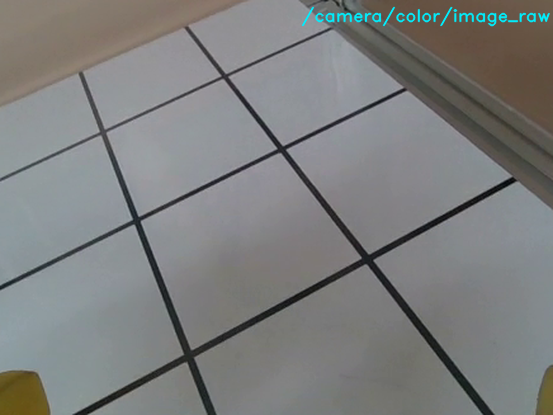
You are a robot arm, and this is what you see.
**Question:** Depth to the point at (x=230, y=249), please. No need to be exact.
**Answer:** 11in

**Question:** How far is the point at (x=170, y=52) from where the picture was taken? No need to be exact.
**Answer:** 17in

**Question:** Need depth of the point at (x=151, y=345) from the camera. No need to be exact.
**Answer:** 10in

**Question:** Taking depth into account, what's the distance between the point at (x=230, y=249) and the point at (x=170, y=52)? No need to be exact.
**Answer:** 9in

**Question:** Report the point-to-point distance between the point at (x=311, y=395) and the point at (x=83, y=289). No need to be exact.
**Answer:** 6in

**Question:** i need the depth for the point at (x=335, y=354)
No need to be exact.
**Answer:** 9in

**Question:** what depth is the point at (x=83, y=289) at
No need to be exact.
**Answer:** 11in

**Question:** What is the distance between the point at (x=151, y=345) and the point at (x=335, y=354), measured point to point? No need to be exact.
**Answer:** 4in

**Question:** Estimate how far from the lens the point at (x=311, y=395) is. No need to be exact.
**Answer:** 8in

